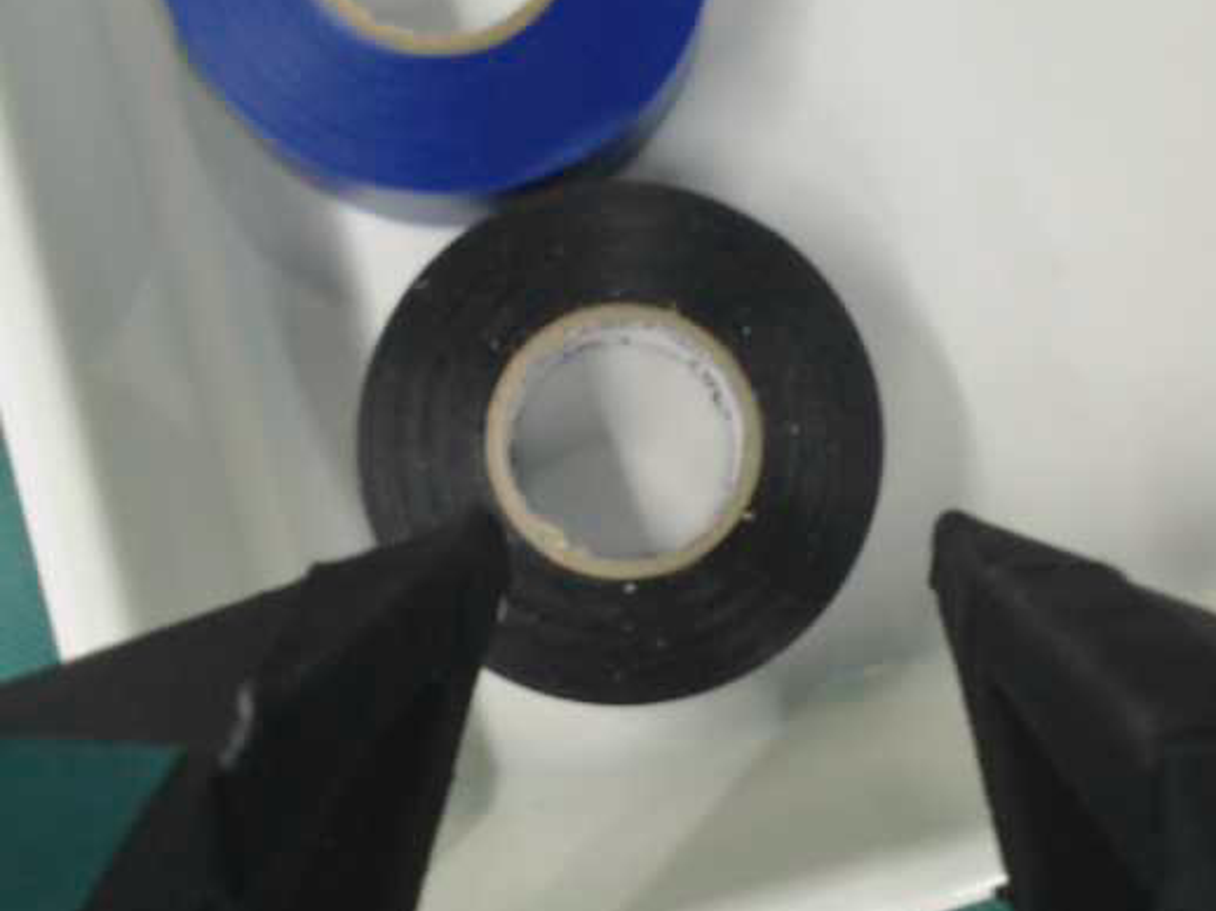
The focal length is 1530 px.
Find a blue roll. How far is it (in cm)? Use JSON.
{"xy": [379, 111], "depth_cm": 20.5}
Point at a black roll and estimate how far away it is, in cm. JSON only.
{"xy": [576, 259], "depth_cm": 20.6}
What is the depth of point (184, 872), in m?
0.09
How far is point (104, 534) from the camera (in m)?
0.18
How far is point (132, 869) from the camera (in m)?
0.08
